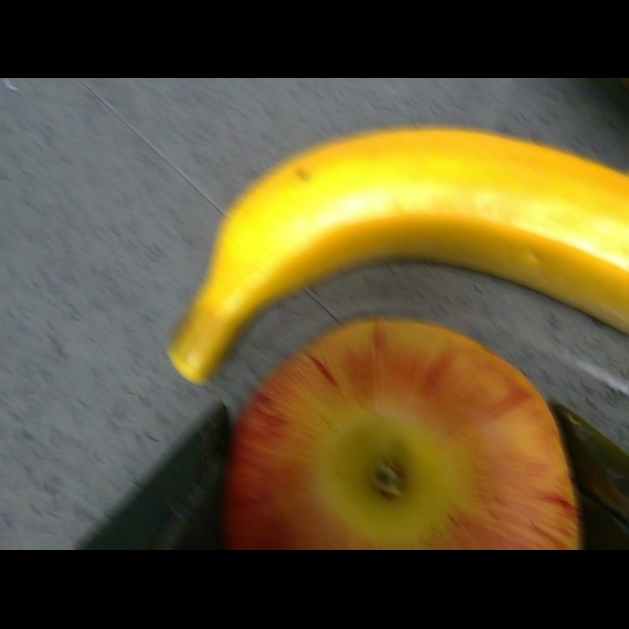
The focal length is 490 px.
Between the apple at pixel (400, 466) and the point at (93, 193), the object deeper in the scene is the point at (93, 193).
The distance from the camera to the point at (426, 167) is 14 centimetres.
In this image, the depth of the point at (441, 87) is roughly 20 centimetres.
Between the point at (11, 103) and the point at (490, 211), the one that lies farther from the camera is the point at (11, 103).
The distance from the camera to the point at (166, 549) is 6 centimetres.
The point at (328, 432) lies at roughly 8 centimetres from the camera.
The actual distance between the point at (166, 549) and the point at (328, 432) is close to 3 centimetres.
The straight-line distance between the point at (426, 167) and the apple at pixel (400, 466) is 9 centimetres.
